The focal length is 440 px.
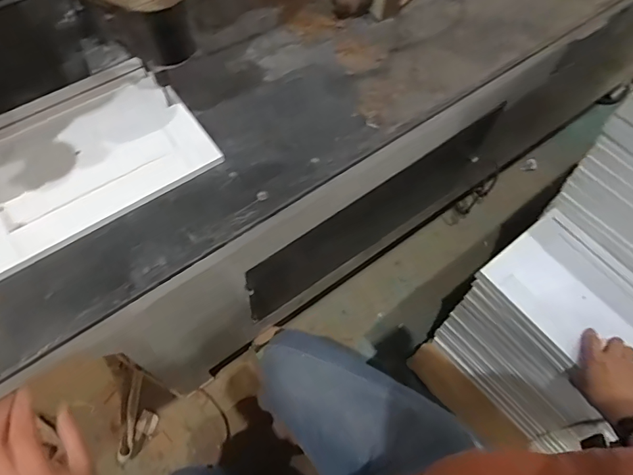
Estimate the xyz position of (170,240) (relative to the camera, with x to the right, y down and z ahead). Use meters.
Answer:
(-0.166, 0.003, 0.493)

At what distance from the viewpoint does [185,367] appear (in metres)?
1.117

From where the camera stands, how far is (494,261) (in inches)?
31.14

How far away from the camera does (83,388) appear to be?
1064mm

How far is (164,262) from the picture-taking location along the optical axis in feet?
1.575

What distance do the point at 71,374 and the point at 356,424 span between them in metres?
0.802

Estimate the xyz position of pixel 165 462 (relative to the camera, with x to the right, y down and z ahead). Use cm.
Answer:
(-36.9, 55.1, 106.2)

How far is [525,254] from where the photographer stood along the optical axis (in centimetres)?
80.6

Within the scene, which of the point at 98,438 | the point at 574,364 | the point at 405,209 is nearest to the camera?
the point at 574,364

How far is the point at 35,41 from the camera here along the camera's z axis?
71.9cm

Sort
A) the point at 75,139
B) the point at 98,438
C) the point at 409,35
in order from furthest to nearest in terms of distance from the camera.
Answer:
the point at 98,438
the point at 409,35
the point at 75,139

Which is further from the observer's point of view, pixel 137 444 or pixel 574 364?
pixel 137 444

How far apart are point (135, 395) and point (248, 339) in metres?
0.311

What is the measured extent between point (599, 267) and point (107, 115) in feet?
2.749

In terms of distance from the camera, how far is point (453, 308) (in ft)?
3.013

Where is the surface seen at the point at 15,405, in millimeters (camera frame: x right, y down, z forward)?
(-270, 150, 382)

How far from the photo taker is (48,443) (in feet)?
3.478

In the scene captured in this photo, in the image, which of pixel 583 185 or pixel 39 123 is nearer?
pixel 39 123

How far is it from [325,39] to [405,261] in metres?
0.835

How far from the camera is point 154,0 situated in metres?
0.428

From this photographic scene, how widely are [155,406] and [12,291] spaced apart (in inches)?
29.29

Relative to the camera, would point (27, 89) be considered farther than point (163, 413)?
No

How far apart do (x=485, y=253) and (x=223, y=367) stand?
0.868 metres
